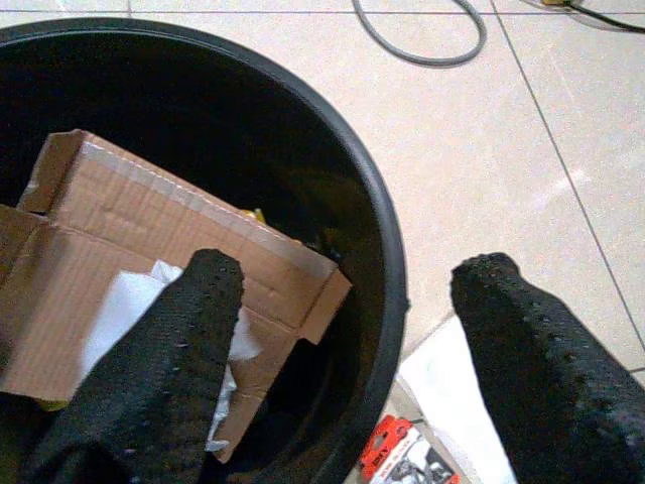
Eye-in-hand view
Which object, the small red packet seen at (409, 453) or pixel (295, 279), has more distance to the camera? The more distant is the small red packet seen at (409, 453).
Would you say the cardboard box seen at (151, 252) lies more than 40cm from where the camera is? Nope.
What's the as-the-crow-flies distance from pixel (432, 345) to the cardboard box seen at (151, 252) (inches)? Close to 11.8in.
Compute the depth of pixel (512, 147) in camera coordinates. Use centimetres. The depth is 57.2cm.
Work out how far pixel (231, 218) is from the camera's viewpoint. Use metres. 0.245m from the camera.
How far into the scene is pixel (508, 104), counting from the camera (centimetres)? Depth: 59.8cm.
